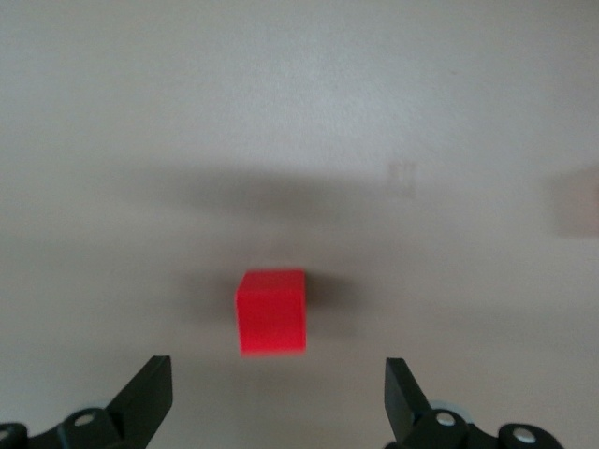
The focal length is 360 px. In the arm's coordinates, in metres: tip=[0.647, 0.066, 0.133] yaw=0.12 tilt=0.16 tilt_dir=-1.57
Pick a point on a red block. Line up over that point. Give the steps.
Red block: at (271, 295)
Where the gripper would land: (289, 286)
Offset right in the image: about -0.013 m
Offset up in the image: about -0.004 m
Image right, in the arm's axes = (cos(yaw), sin(yaw)) = (cos(0.12), sin(0.12)) = (0.993, 0.120)
Image up, in the arm's axes = (-sin(yaw), cos(yaw)) = (-0.120, 0.993)
Move = offset right * image right + offset up * image up = -0.013 * (0.993, 0.120) + (-0.004) * (-0.120, 0.993) = (-0.012, -0.006) m
New position = tip + move = (0.647, 0.066) + (-0.012, -0.006) = (0.635, 0.060) m
Length of the move = sqrt((-0.012)^2 + (-0.006)^2) = 0.013 m
Lined up before the move (within 0.02 m)? 0.013 < 0.02, so yes
